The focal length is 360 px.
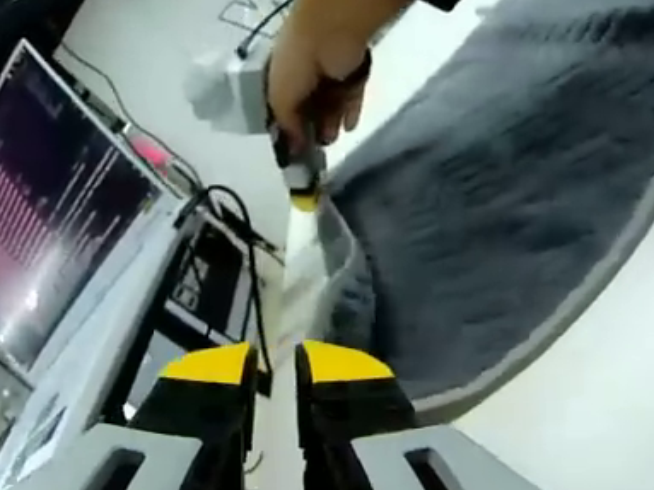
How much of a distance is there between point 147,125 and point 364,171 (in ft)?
8.456

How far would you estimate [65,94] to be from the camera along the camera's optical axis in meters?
0.239

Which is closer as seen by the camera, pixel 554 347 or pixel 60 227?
pixel 554 347

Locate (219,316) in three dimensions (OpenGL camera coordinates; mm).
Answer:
(-617, -438, -2046)

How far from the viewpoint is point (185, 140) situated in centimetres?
248.0

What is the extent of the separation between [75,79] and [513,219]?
320.7 centimetres

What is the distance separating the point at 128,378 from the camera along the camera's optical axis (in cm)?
13.4

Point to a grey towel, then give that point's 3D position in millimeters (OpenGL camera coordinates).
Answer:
[537,134], at (132, 60, -188)

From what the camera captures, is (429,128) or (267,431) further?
(429,128)

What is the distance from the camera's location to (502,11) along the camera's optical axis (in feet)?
1.061

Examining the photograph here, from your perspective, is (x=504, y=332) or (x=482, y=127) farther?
(x=482, y=127)

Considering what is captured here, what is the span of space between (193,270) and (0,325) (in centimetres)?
188.1

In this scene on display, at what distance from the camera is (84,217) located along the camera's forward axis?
10.86 inches

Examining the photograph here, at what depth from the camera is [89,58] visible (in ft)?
6.979

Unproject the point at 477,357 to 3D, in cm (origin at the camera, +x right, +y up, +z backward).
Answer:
(6.6, -5.0, -14.2)

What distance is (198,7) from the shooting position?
2.171 meters

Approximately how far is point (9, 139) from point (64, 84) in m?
0.094

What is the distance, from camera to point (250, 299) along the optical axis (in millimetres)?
2391
